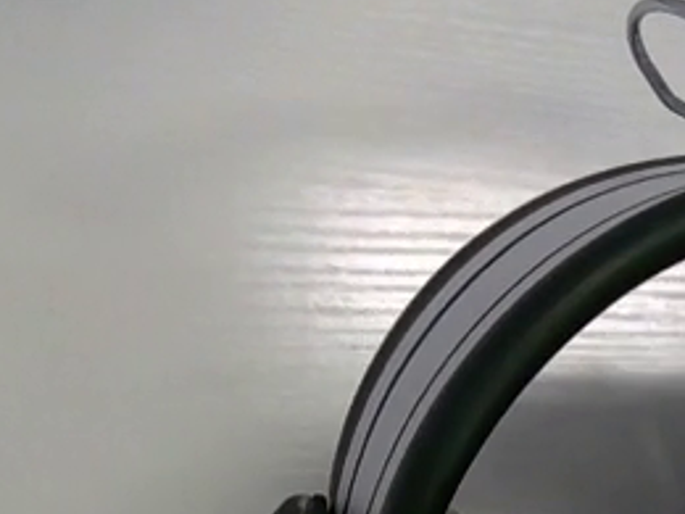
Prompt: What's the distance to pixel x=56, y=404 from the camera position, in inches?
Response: From the lens, pixel x=56, y=404 is about 9.1 in away.

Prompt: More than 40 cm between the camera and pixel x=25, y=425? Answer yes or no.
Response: No.

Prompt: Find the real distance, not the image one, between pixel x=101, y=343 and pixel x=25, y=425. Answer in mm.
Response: Straight-line distance, pixel x=101, y=343 to pixel x=25, y=425: 24 mm.

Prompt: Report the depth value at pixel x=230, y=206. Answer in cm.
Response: Pixel x=230, y=206 appears at a camera distance of 24.7 cm.

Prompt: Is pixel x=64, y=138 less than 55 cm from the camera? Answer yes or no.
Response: Yes.

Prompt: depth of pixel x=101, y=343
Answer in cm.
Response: Pixel x=101, y=343 lies at roughly 23.5 cm from the camera.

